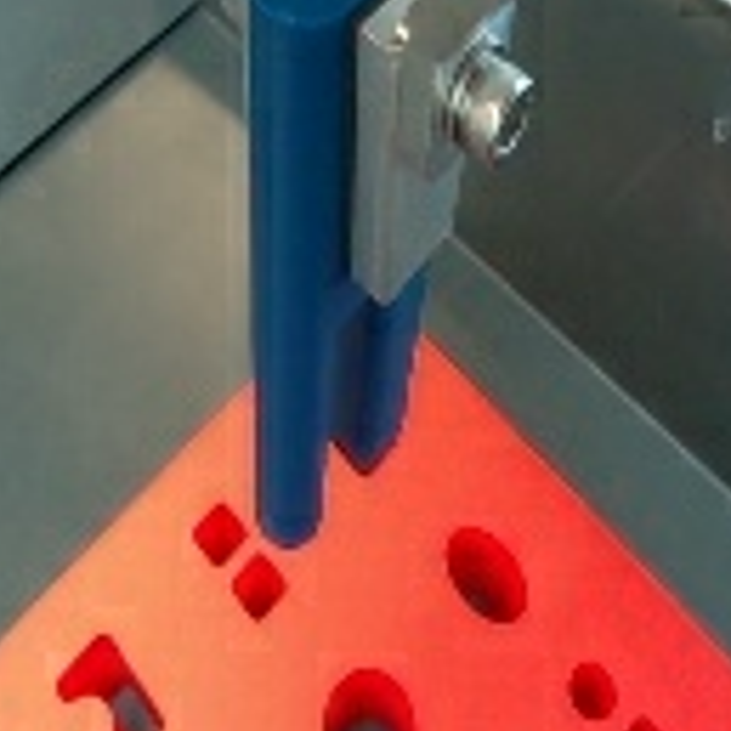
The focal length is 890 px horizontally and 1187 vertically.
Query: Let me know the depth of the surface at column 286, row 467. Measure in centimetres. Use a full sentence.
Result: The surface at column 286, row 467 appears at a camera distance of 16.9 cm.
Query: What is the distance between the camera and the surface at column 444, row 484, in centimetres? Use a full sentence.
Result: The surface at column 444, row 484 appears at a camera distance of 38.4 cm.
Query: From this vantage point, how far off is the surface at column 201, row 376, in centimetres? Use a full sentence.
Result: The distance between the lens and the surface at column 201, row 376 is 45.9 cm.
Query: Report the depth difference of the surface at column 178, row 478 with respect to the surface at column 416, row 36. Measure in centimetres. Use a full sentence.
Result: Measured from the camera, the surface at column 178, row 478 sits behind the surface at column 416, row 36 by 26.8 cm.
